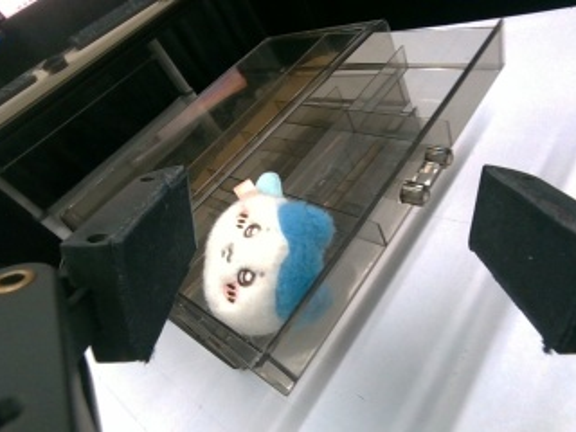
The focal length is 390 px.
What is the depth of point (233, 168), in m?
0.220
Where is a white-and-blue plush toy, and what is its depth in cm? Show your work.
Location: (265, 251)
Edge pixels: (218, 319), (298, 199)
Span in pixels = sqrt((298 - 218)**2 + (319 - 199)**2) = 144 px
Real span ~ 6.2 cm
Distance from the camera = focal length * real span / span in pixels = 390 * 6.2 / 144 = 16.8 cm
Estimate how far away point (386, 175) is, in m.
0.287
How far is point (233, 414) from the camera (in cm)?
22.8
